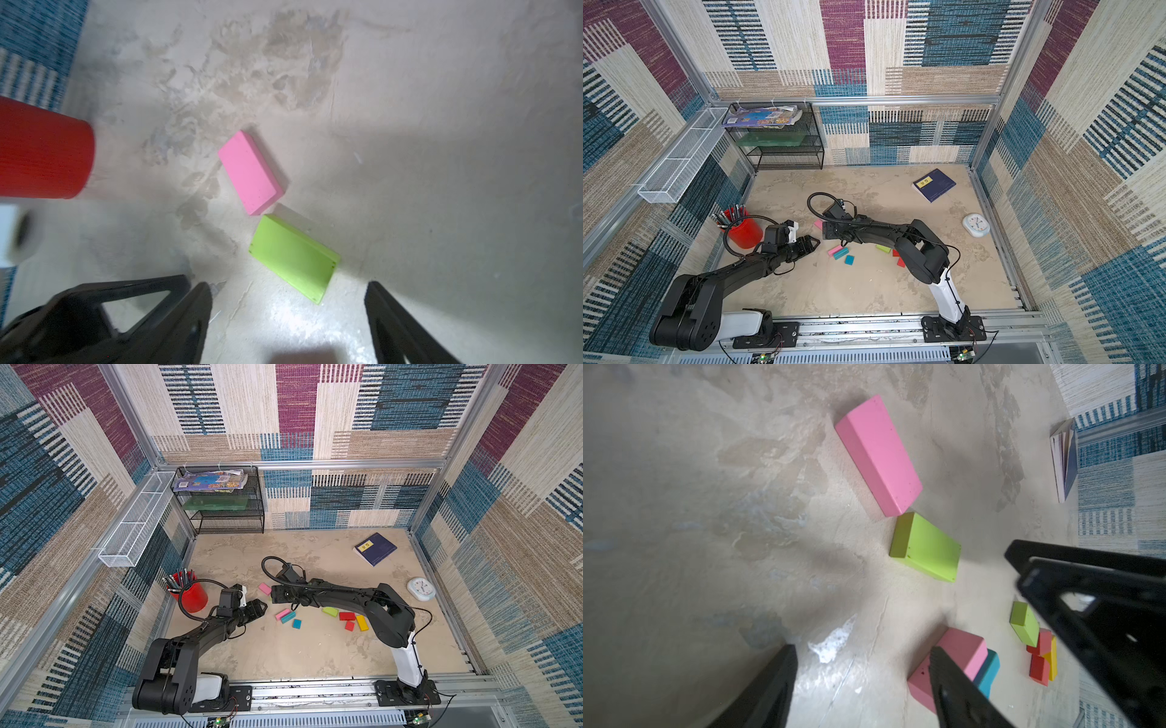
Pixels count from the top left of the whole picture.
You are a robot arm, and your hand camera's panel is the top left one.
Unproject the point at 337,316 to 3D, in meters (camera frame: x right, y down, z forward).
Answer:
(0.034, 0.086, 0.138)

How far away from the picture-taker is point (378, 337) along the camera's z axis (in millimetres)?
83

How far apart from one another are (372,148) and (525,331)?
0.119 metres

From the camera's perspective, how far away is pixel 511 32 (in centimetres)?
12.2

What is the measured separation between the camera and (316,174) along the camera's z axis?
15.6 centimetres

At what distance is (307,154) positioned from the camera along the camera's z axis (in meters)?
0.160

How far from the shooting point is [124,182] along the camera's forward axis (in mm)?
241

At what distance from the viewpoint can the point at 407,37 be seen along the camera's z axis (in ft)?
0.470

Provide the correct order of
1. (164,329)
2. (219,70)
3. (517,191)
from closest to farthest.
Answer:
(164,329), (517,191), (219,70)

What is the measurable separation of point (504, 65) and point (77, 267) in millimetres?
449

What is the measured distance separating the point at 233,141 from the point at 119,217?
0.180 metres

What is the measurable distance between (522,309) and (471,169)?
7.1 centimetres

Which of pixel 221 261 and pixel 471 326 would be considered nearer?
pixel 471 326

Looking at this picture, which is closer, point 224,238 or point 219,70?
point 224,238

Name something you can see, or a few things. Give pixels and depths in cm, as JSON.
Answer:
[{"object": "pink block", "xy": [250, 172], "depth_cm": 16.0}, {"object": "lime green block", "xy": [295, 256], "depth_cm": 13.9}]

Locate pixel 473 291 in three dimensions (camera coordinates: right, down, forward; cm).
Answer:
(10.4, 5.8, 11.4)

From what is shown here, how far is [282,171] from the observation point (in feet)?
0.545

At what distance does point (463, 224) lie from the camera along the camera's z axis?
0.119 meters
